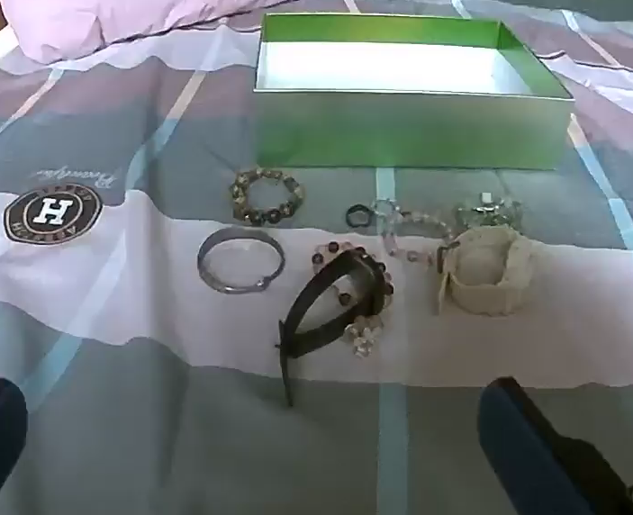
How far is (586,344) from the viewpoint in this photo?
327mm

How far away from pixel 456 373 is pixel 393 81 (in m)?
0.381

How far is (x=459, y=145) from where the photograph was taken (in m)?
0.453

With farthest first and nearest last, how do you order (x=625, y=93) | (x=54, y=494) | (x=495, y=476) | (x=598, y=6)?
(x=598, y=6), (x=625, y=93), (x=495, y=476), (x=54, y=494)

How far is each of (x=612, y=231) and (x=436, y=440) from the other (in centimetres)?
25.3

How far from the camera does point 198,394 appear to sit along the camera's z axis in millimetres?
293

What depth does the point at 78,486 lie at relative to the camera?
0.794 ft

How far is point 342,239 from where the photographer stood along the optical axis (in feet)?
1.304

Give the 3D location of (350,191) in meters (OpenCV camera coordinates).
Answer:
(0.028, -0.053, 0.443)

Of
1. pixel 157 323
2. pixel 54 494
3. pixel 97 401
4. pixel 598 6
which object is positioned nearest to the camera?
pixel 54 494

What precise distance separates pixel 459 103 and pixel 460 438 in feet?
0.873

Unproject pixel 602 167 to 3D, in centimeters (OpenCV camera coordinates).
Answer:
(28.0, -8.1, 48.1)

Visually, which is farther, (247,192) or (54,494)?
(247,192)

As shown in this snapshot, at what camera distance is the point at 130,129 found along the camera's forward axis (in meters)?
0.490

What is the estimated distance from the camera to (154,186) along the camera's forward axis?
43.1 cm

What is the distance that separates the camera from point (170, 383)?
293 millimetres

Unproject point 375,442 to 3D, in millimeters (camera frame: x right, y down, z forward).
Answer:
(32, 96, 277)

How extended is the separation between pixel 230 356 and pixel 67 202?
20.7 cm

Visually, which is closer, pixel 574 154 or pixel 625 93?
pixel 574 154

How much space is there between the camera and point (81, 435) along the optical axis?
26.4 centimetres

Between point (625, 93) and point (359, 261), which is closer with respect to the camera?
point (359, 261)

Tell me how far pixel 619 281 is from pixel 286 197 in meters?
0.266

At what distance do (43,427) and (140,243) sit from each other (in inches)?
5.94
